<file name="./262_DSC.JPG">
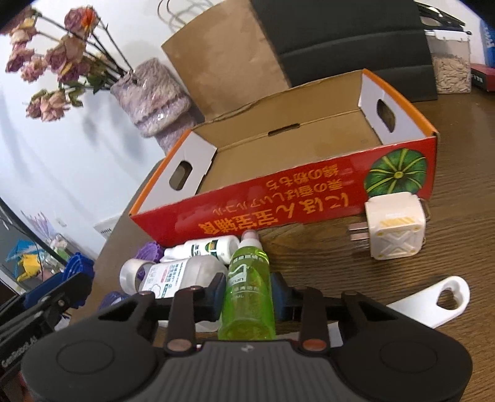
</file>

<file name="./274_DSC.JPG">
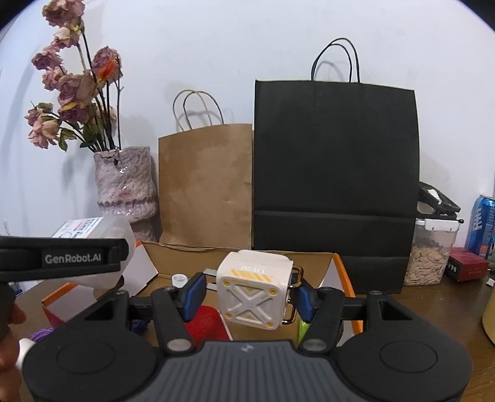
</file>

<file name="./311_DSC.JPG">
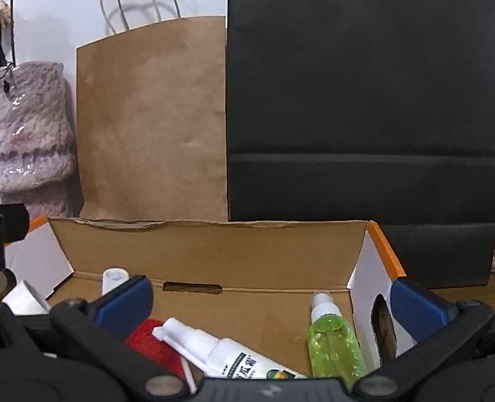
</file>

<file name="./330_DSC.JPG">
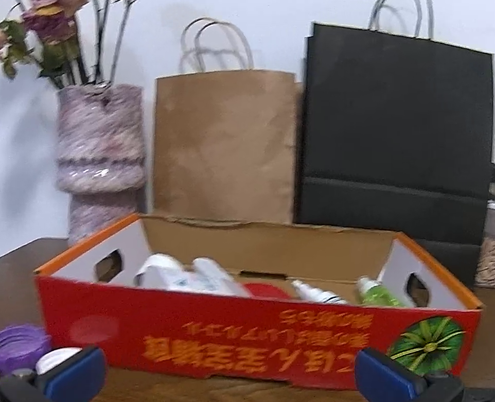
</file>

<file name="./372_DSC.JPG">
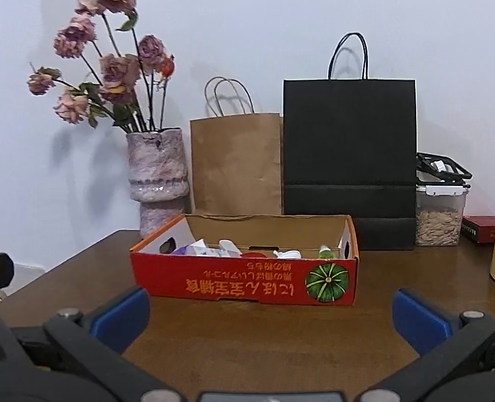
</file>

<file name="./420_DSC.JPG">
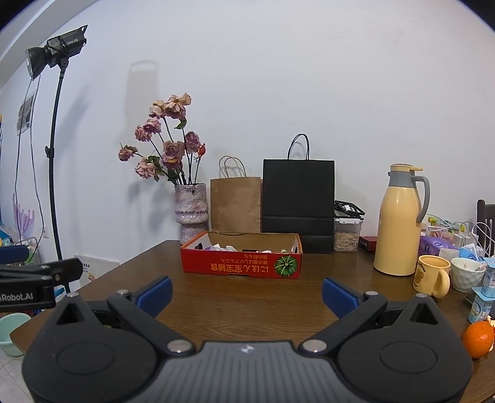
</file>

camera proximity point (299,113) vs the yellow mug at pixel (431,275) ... The yellow mug at pixel (431,275).
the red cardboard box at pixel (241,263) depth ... 0.605 metres.
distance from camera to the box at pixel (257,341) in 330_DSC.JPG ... 0.243 metres.
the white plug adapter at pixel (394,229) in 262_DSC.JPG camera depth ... 0.134 metres.
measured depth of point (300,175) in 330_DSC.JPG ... 0.483 metres.
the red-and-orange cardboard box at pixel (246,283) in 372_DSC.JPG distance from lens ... 0.515 metres.
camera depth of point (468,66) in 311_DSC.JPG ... 0.259 metres.
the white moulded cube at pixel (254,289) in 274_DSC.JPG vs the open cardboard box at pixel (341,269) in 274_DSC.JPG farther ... The open cardboard box.
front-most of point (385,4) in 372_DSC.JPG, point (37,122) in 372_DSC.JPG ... Point (385,4) in 372_DSC.JPG.
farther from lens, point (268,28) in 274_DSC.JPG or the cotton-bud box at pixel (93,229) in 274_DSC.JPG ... Point (268,28) in 274_DSC.JPG.
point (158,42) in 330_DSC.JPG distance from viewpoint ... 0.572 metres.
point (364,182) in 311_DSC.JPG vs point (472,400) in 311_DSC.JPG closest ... Point (472,400) in 311_DSC.JPG.
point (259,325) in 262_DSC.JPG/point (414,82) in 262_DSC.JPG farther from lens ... Point (414,82) in 262_DSC.JPG.
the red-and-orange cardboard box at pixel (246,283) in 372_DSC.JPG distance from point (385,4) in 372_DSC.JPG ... 0.654 metres.
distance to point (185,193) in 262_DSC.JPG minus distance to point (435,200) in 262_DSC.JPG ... 0.176 metres.
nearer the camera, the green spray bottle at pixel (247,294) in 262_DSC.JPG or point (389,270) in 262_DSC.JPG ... The green spray bottle at pixel (247,294) in 262_DSC.JPG.
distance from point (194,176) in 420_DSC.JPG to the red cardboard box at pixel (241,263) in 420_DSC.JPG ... 0.513 metres.
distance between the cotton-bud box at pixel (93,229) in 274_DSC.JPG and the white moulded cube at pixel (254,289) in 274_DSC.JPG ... 0.148 metres.
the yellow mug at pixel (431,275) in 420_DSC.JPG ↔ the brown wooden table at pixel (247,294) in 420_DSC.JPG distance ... 0.457 metres.
